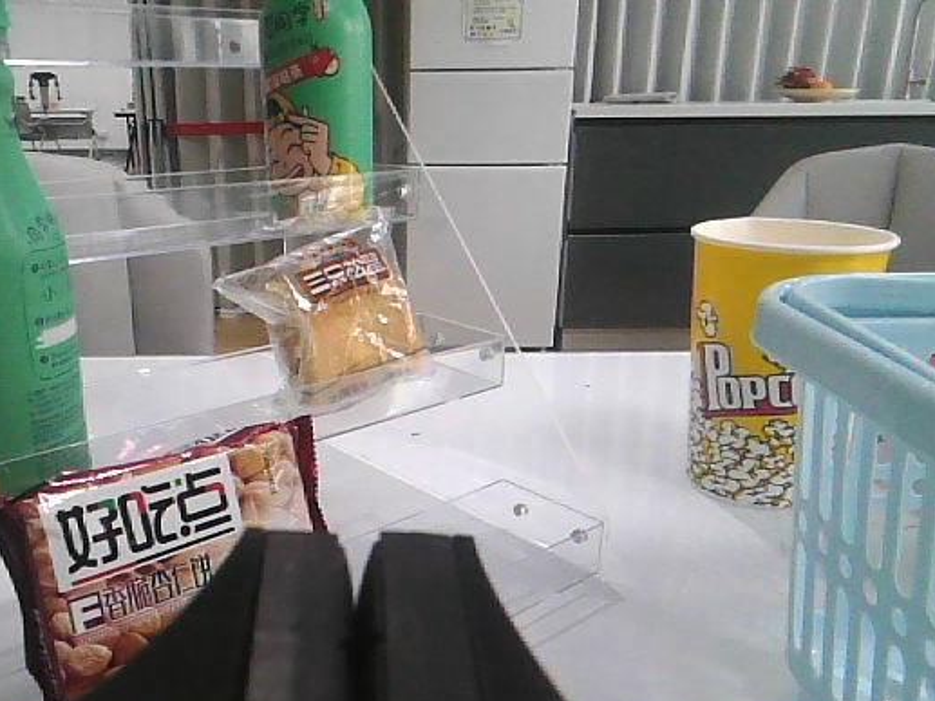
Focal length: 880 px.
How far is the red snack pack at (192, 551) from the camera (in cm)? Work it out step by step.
Physical size ~ 13.3 cm
Edge pixels: (20, 601), (321, 515)
Size in pixels = sqrt((321 - 20)**2 + (601 - 515)**2) = 313 px
Depth = focal length * physical size / size in pixels = 880 * 13.3 / 313 = 37.4 cm
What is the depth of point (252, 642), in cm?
8.8
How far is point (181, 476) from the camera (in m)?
0.363
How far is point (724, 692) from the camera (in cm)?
41.6
